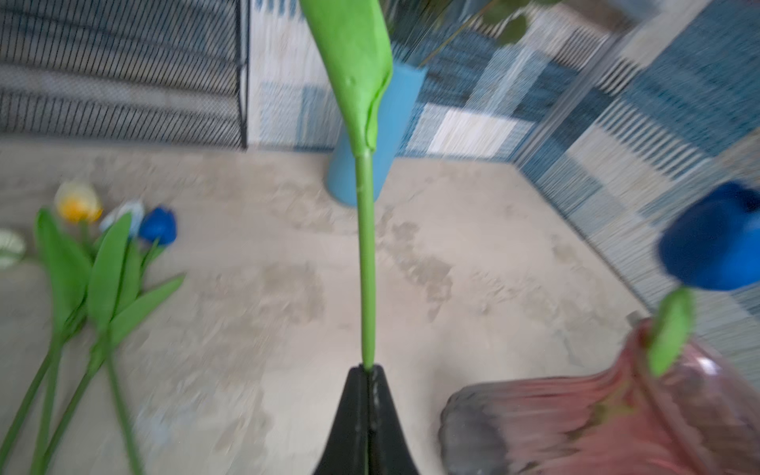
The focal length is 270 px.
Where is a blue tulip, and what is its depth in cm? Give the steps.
Position in the image: (159, 223)
Endpoints: (155, 240), (166, 208)
Size in pixels = √((166 − 155)² + (240 − 208)²) = 34 px
Physical size ≈ 3.7 cm
Distance = focal length × physical size ÷ size in pixels = 270 × 3.7 ÷ 34 = 29.4 cm
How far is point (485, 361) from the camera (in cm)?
36.4
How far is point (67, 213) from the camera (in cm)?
27.3
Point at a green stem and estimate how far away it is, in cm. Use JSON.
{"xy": [128, 439], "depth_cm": 21.3}
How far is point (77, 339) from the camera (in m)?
0.242
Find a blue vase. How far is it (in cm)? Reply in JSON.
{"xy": [397, 104], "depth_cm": 34.2}
